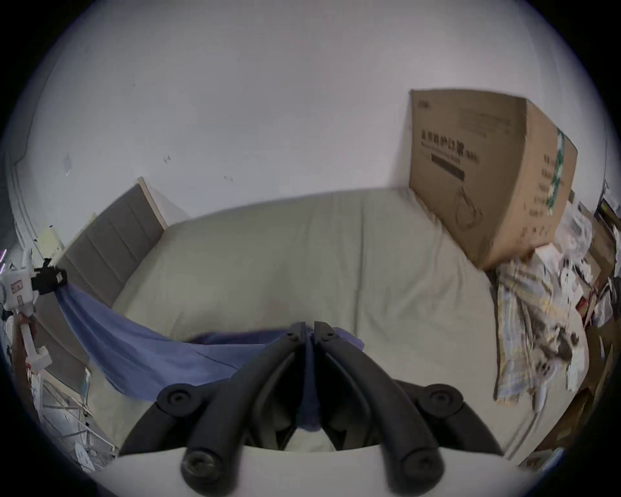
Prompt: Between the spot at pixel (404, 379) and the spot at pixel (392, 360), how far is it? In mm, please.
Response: 48mm or so.

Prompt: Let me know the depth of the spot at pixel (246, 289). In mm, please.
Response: Roughly 493mm.

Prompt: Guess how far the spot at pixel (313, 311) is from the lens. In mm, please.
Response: Depth: 414mm.

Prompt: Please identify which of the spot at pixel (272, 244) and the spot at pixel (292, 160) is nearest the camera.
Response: It looks like the spot at pixel (272, 244) is nearer.

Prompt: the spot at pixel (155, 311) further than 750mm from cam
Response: No.

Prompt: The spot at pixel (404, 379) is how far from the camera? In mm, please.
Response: Around 263mm.

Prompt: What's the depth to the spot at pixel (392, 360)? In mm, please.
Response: Somewhere near 298mm.

